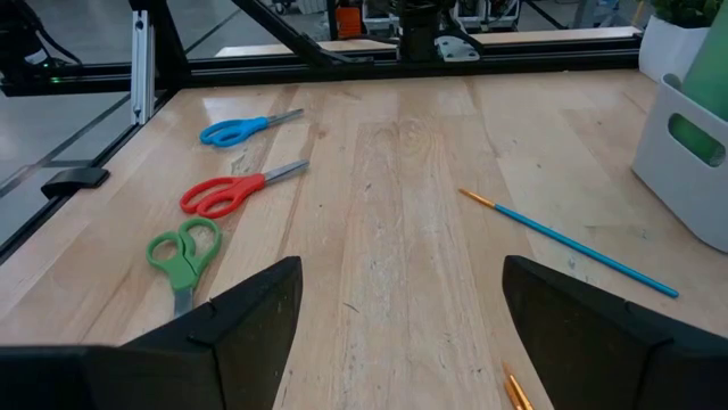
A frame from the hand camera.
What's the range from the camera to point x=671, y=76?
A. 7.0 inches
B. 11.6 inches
B.
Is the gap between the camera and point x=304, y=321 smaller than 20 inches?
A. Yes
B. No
A.
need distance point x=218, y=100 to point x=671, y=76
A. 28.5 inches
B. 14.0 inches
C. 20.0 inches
C.
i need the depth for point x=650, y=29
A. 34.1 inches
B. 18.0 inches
B.
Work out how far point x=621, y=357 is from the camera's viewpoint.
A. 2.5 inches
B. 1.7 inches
A.
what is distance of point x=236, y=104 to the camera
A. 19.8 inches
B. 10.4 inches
A.
